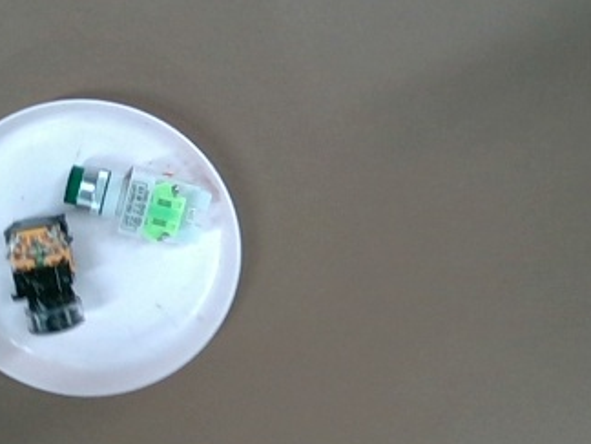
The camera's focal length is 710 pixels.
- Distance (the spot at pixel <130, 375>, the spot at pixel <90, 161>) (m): 0.139
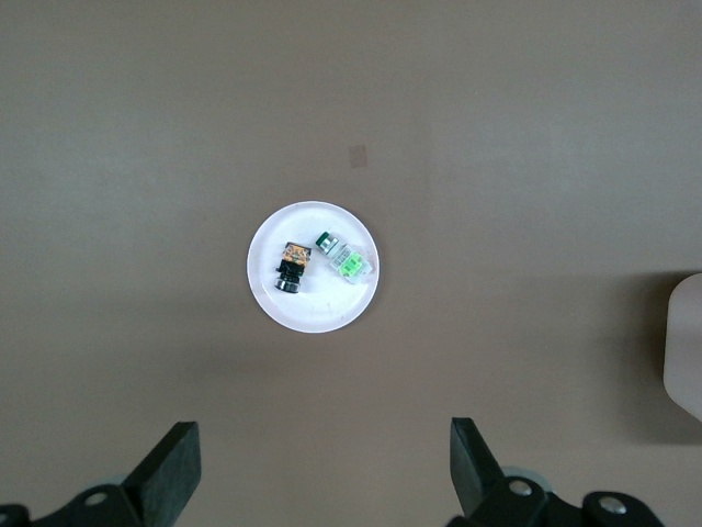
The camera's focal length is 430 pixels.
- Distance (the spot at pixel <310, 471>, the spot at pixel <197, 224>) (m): 0.407
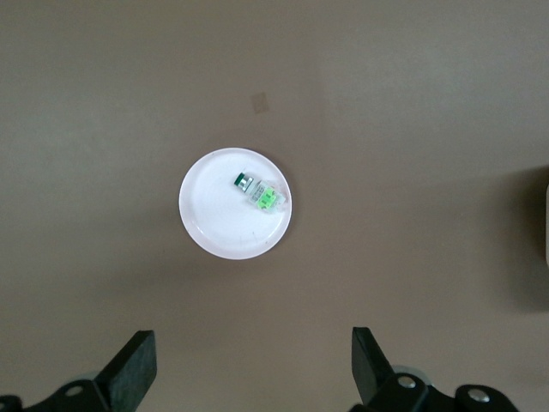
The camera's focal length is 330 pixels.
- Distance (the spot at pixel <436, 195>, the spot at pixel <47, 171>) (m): 0.655
